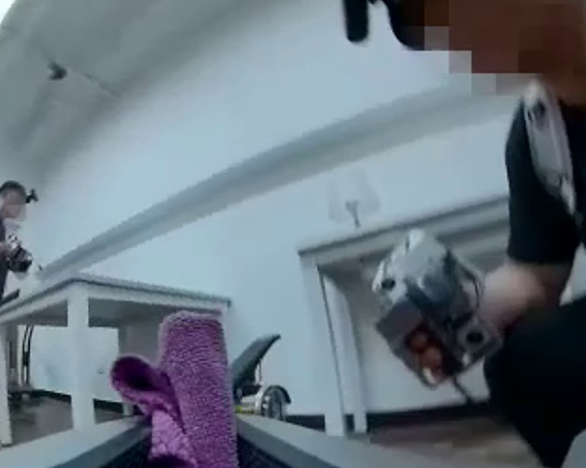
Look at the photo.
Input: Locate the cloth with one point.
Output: (196, 452)
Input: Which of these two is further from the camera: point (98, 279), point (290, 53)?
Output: point (290, 53)
